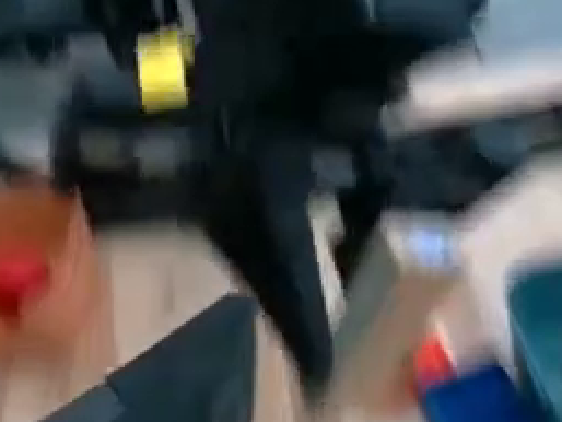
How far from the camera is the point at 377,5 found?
0.733 feet

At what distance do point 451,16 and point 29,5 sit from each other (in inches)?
34.72

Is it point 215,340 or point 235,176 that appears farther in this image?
point 235,176

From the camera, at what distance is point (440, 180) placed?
25.9 cm

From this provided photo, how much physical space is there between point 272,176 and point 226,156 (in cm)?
1.6

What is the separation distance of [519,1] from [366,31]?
2.739m

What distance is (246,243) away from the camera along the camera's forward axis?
0.801 ft

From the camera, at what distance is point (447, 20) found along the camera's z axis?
22.4 centimetres

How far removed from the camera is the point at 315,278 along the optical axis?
0.230m

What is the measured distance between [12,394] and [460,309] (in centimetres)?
37.6

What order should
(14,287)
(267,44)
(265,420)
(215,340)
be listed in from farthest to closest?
(14,287)
(265,420)
(267,44)
(215,340)

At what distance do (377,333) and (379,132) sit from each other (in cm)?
8.7

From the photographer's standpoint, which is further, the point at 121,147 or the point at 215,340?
the point at 121,147

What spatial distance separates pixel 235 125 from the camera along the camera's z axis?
0.757ft

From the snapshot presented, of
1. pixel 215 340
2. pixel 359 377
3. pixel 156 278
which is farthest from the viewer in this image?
pixel 156 278

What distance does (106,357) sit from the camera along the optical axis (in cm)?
60.5

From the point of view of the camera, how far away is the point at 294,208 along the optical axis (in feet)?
0.766

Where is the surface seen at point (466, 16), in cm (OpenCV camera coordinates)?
(6.1, -6.3, 22.6)

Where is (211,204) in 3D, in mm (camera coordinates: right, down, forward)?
(-23, -2, 242)

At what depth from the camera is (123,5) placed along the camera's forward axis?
3.159 ft

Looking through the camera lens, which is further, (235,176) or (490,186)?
(490,186)

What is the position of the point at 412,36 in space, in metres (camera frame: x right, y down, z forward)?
(0.043, -0.057, 0.228)

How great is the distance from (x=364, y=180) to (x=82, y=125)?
0.343ft
